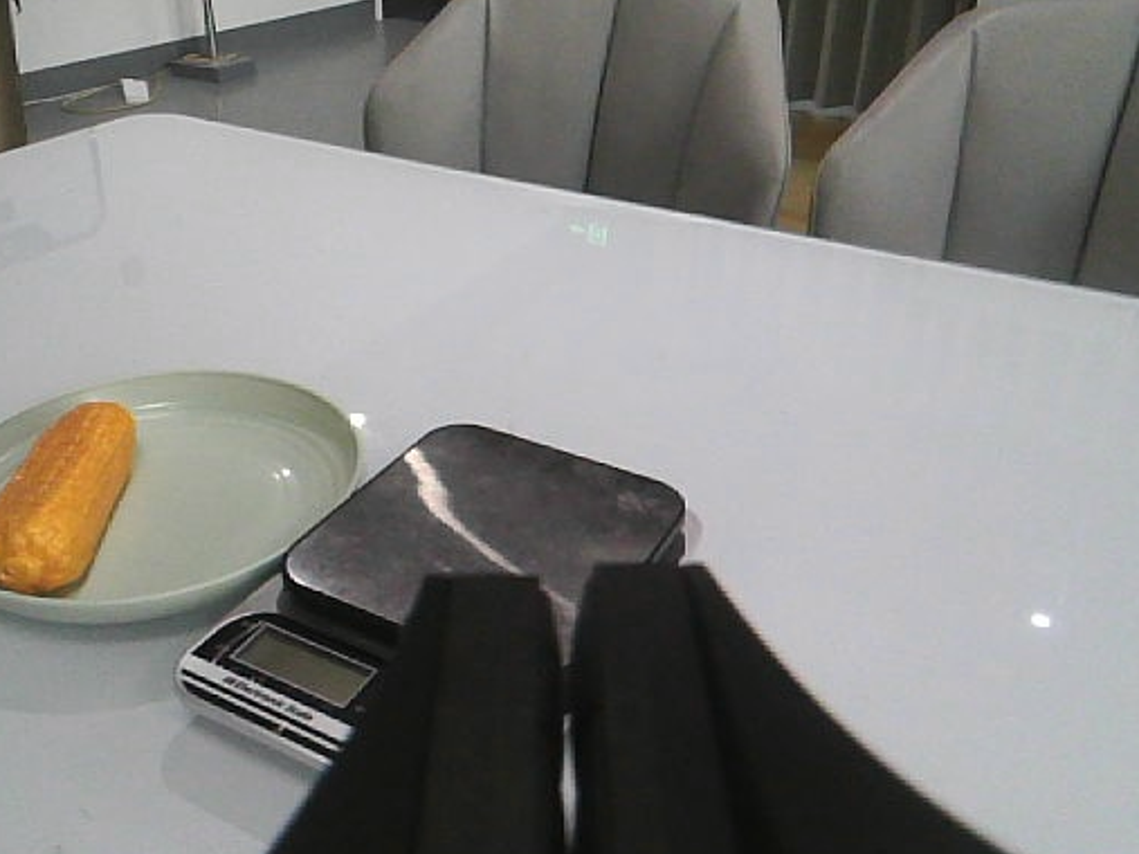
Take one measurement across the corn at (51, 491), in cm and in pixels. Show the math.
Real span ~ 4.5 cm
Opposite edges: (16, 474), (108, 520)
Span in the image = sqrt((108 - 16)**2 + (520 - 474)**2) = 103 px
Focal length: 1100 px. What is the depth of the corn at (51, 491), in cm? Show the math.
Depth = focal length * real span / span in the image = 1100 * 4.5 / 103 = 48.1 cm
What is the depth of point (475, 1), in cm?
125.7
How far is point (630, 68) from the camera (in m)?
1.230
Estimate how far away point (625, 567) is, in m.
0.112
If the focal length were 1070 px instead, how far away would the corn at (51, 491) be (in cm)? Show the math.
Depth = focal length * real span / span in the image = 1070 * 4.5 / 103 = 46.7 cm
